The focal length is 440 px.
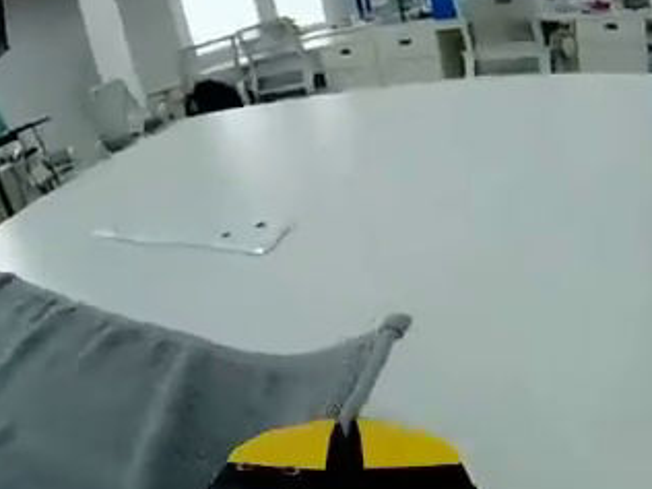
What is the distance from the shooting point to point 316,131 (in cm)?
65.4

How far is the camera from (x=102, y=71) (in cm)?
406.6

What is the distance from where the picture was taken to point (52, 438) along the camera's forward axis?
0.686ft

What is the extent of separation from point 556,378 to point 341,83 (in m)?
2.722

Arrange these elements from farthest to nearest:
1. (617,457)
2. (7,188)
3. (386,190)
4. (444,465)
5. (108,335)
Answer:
(7,188)
(386,190)
(108,335)
(617,457)
(444,465)

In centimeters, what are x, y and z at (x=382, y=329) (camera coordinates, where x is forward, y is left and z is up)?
(23.9, -3.1, -4.7)

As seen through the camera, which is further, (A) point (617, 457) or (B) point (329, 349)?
(B) point (329, 349)

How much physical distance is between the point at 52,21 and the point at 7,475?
5.577m

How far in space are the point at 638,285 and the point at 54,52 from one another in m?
5.583

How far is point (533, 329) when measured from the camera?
0.690ft

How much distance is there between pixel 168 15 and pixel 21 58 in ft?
5.964

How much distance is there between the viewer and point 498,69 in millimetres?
2156

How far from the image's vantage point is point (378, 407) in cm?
19.5

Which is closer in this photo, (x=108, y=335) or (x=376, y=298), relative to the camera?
(x=376, y=298)

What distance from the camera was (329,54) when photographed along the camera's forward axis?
2.633 metres

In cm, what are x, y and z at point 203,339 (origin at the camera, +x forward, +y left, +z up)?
(27.1, 7.9, -6.2)

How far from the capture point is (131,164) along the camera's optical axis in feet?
2.705

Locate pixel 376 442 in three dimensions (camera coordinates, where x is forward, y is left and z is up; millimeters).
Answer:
(97, -12, -48)

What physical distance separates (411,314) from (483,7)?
98.85 inches

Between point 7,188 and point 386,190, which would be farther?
point 7,188

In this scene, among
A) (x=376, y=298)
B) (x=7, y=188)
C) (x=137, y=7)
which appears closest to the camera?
(x=376, y=298)

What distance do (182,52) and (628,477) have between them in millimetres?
3285

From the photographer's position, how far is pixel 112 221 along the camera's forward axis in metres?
0.526
